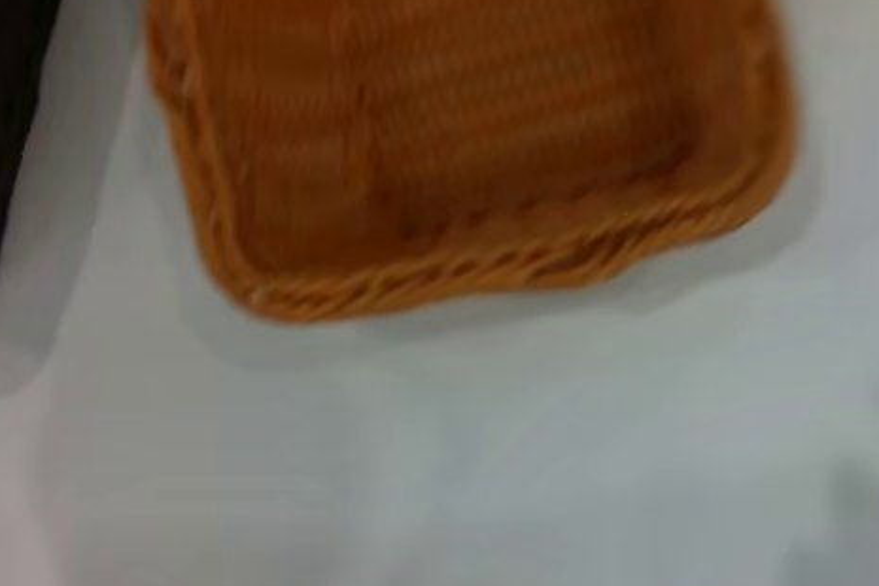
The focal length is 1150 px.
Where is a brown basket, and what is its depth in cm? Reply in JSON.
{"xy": [456, 103], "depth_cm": 46.0}
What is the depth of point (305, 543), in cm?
47.2
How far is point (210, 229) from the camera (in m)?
0.384
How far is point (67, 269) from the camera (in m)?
0.502
